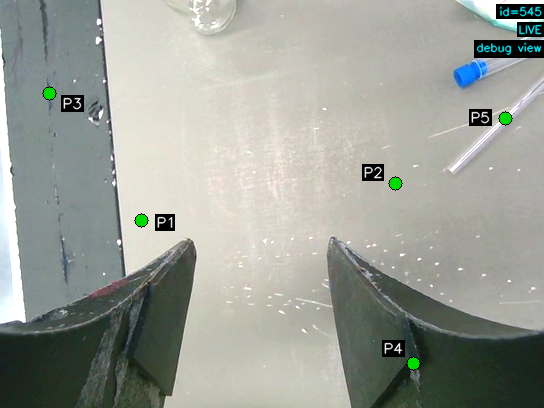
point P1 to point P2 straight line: 21.3 centimeters.
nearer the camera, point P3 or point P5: Point P5.
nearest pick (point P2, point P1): Point P2.
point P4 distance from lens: 6.5 centimeters.
